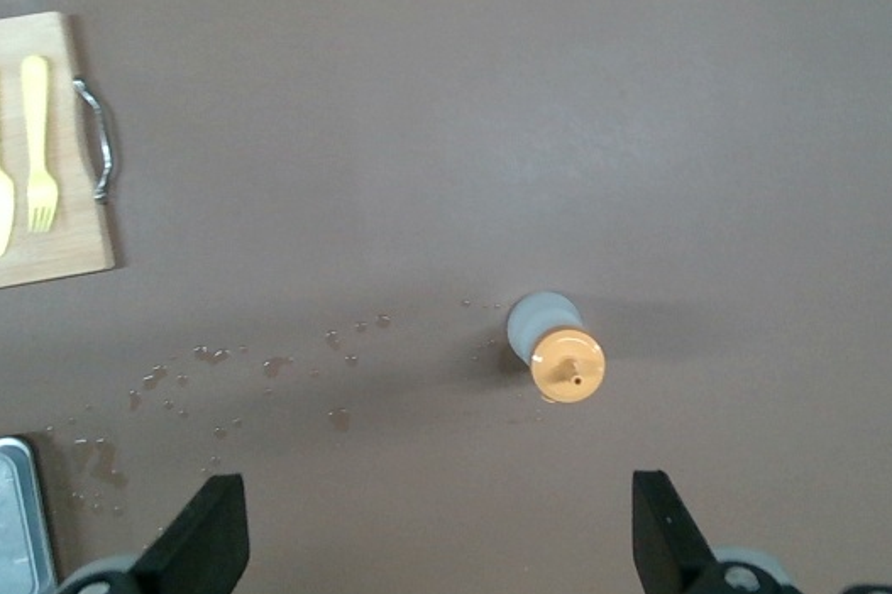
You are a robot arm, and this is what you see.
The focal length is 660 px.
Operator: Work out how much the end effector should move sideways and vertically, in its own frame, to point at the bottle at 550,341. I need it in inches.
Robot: right: 2.4 inches / down: 1.8 inches
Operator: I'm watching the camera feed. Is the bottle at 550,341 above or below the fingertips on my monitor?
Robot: above
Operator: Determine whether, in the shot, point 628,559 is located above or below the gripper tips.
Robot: below
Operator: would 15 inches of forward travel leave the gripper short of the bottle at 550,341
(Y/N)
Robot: N
